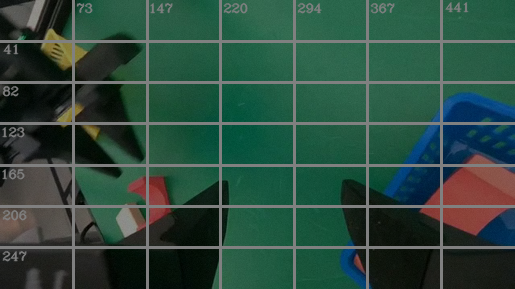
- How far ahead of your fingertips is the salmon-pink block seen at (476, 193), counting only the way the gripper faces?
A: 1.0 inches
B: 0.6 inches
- A: 1.0 inches
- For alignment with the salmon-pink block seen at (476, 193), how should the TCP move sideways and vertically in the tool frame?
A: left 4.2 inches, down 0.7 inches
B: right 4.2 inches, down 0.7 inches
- B: right 4.2 inches, down 0.7 inches
